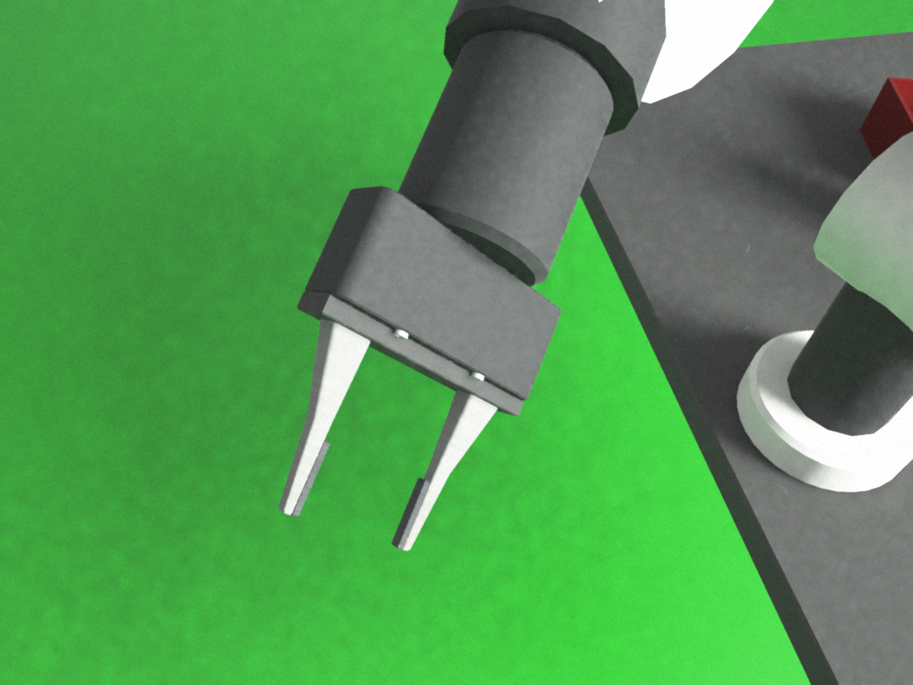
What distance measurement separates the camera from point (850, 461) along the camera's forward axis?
480mm

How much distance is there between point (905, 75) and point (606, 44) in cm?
80.8

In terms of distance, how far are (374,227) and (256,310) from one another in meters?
1.70

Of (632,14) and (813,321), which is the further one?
(813,321)

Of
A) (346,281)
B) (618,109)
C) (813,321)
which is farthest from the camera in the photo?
(813,321)

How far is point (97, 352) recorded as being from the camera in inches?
68.27

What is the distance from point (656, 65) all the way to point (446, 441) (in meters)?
0.15

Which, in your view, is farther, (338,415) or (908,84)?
(338,415)

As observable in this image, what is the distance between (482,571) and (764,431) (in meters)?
1.01

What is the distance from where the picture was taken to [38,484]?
4.980 feet

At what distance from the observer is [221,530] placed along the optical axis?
1.47 m

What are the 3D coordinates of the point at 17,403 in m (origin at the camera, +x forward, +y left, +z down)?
(1.640, 0.986, 0.137)

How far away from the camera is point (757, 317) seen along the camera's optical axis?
23.77 inches

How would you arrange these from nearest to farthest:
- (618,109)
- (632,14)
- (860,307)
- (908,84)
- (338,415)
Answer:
(632,14) → (618,109) → (860,307) → (908,84) → (338,415)

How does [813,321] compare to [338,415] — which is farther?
[338,415]

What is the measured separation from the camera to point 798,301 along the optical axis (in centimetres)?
61.6

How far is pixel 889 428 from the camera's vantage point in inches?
19.56

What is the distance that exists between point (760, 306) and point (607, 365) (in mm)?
1144

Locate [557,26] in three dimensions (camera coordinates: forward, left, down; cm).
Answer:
(22.0, -3.0, -9.5)

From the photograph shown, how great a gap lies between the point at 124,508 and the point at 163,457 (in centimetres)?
12.8

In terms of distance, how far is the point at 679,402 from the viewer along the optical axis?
1.897 ft

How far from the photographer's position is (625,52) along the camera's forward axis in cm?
22.6

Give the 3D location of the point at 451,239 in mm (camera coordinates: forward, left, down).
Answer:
(221, 1, -31)
